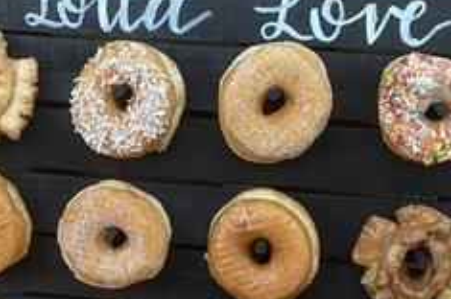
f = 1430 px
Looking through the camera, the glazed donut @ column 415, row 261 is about one hundred eleven centimetres away.
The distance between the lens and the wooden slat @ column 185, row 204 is one hundred twelve centimetres.
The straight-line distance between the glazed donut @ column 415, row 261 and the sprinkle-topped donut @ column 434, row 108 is twelve centimetres.
